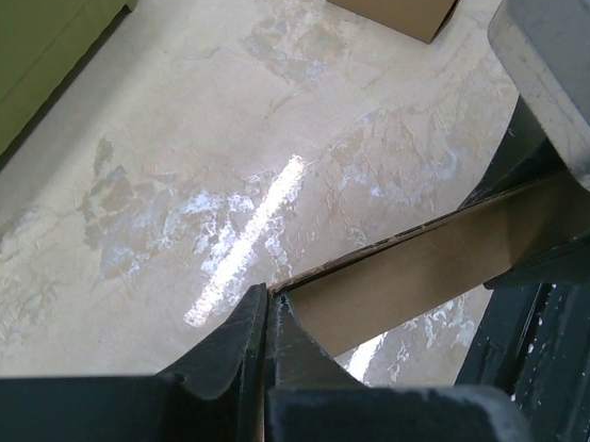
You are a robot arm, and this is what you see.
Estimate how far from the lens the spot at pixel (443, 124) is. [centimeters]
Approximately 37.8 centimeters.
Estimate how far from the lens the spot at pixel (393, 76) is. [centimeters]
Approximately 38.8 centimeters.
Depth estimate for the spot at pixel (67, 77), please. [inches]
Approximately 13.8 inches.
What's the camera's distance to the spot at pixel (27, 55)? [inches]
Approximately 10.9 inches.
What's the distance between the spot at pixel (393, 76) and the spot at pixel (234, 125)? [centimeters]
Approximately 15.6 centimeters.
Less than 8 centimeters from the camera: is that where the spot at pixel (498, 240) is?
No.
